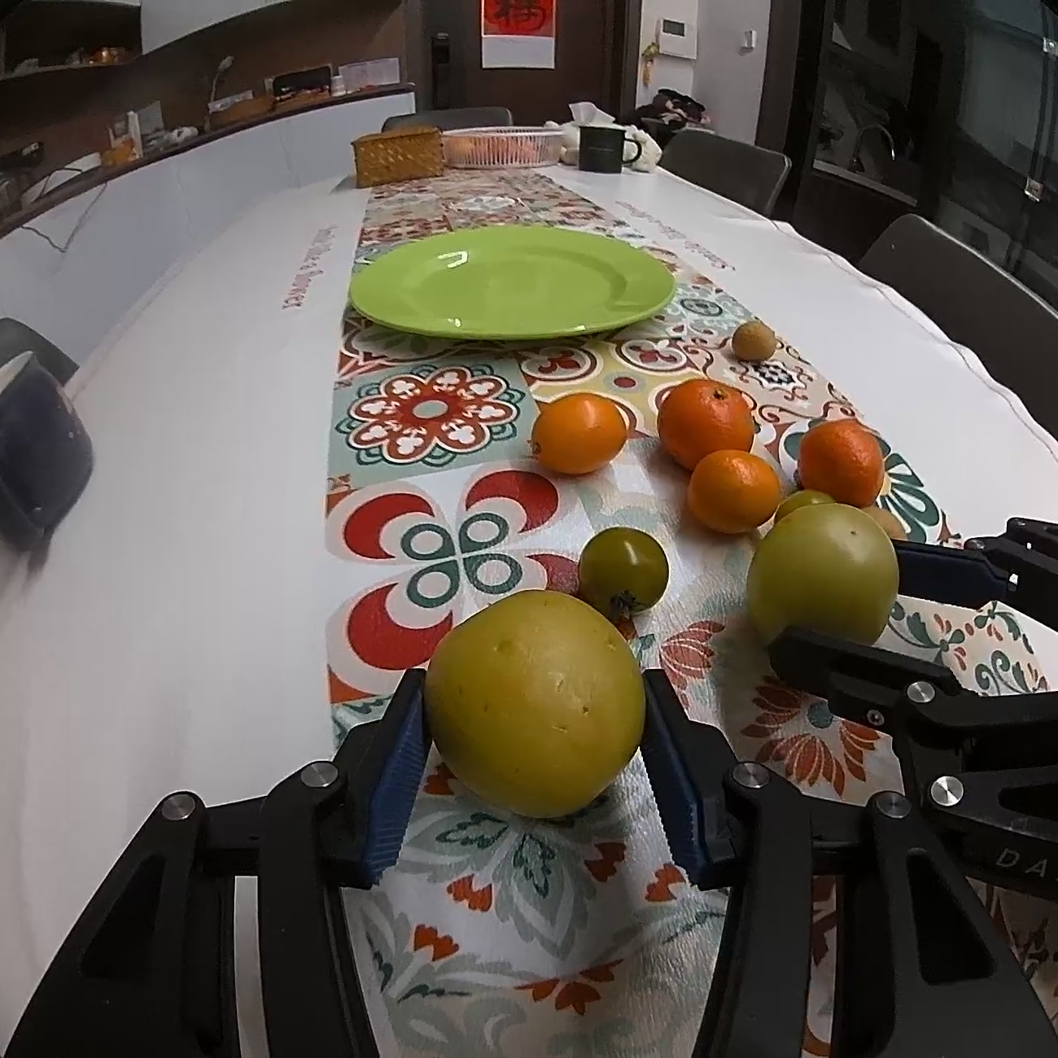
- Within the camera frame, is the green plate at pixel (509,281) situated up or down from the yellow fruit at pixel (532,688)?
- up
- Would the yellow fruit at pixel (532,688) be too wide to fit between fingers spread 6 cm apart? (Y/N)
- N
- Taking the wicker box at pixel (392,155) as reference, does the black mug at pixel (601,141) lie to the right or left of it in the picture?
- right
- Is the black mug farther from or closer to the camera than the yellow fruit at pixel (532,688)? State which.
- farther
